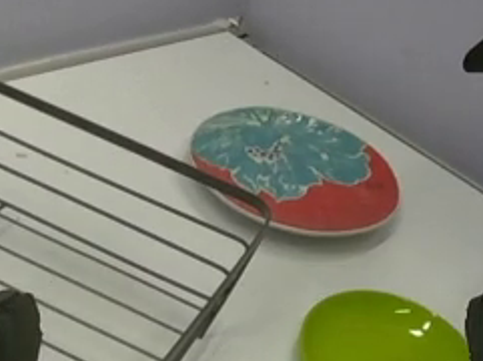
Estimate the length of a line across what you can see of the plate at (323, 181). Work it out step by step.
Real size ≈ 21.5 cm
Edges: (192, 138), (397, 206)
Size in the image = √((397 − 192)² + (206 − 138)²) = 216 px
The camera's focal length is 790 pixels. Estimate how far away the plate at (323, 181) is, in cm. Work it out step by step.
Distance = focal length × real size ÷ size in the image = 790 × 21.5 ÷ 216 = 78.6 cm
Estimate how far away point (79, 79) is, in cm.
85.1
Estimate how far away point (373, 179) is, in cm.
81.0
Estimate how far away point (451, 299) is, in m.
0.716
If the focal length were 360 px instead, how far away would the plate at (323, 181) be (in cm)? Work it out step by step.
Distance = focal length × real size ÷ size in the image = 360 × 21.5 ÷ 216 = 35.8 cm
